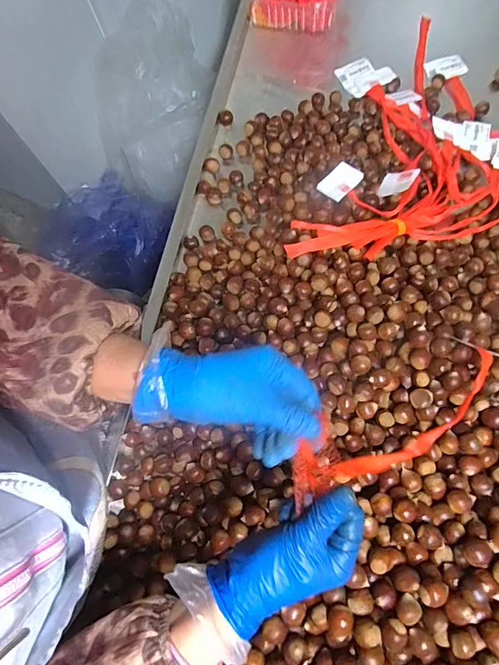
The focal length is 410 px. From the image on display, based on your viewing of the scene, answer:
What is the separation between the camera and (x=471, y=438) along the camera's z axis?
0.409 m

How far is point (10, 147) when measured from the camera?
921 mm

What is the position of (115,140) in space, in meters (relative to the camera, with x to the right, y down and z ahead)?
(-0.335, -0.486, 1.118)

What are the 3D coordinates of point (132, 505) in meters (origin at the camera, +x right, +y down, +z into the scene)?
(-0.135, 0.207, 0.489)

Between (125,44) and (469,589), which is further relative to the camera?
(125,44)

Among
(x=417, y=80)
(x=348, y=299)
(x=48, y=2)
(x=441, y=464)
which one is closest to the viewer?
(x=441, y=464)

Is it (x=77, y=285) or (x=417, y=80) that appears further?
(x=417, y=80)

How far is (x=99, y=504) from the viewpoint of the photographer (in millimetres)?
401

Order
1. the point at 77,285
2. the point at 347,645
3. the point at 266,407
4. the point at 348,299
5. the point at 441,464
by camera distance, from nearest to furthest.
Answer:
1. the point at 266,407
2. the point at 77,285
3. the point at 347,645
4. the point at 441,464
5. the point at 348,299

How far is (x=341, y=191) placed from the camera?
0.585m

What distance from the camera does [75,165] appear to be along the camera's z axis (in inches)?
46.55

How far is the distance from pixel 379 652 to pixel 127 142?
3.850 ft

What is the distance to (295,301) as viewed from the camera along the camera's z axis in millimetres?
538

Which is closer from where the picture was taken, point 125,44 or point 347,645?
point 347,645

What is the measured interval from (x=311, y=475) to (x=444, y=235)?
0.428 meters

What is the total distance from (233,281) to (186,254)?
92mm

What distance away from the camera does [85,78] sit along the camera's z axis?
3.856 ft

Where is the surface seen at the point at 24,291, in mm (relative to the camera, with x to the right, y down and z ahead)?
(-160, -28, 315)

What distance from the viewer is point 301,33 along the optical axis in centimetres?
73.9

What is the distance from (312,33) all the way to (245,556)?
2.697ft

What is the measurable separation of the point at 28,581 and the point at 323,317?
0.383 metres

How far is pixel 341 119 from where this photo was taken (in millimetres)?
660

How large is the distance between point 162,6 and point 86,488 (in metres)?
1.082
